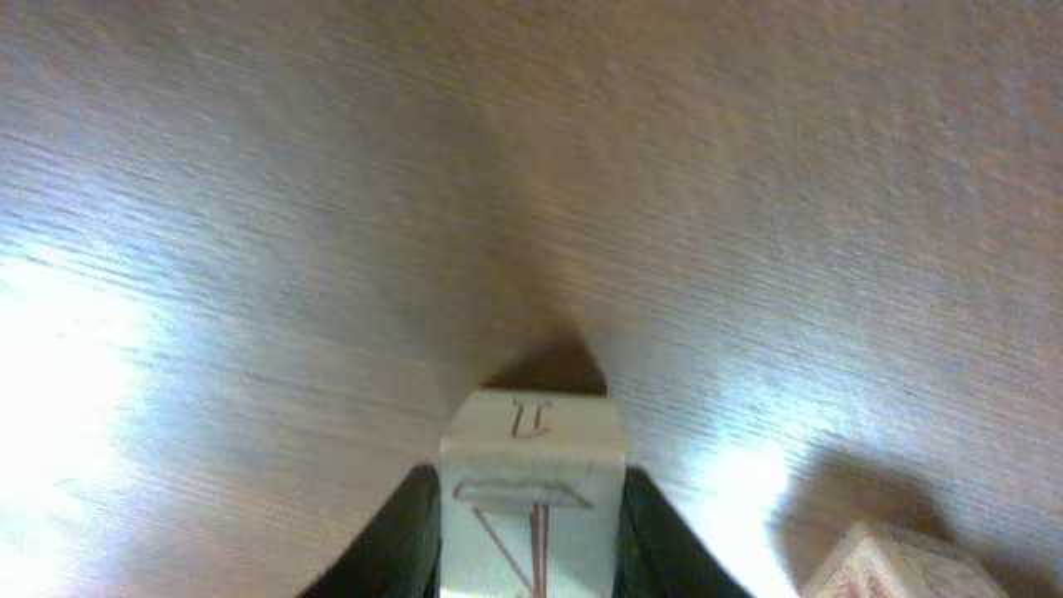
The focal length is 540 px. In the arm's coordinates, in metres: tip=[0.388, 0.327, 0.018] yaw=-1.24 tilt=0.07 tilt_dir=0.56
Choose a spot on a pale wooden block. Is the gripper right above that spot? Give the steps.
Pale wooden block: at (532, 436)
Spot straight below the gripper: (525, 494)
Offset right in the image ≈ 0.001 m
Offset up in the image ≈ 0.013 m
Image right, in the arm's axes = (cos(yaw), sin(yaw)) = (cos(-1.24), sin(-1.24)) = (0.325, -0.946)
Image up, in the arm's axes = (-sin(yaw), cos(yaw)) = (0.946, 0.325)
Move = offset right × image right + offset up × image up = 0.001 × (0.325, -0.946) + 0.013 × (0.946, 0.325) = (0.013, 0.003) m
Goal = tip + move = (0.388, 0.327) + (0.013, 0.003) = (0.401, 0.330) m
Distance to move = √(0.013² + 0.003²) = 0.013 m
Lined up (within 0.02 m)? 0.013 < 0.02, so yes
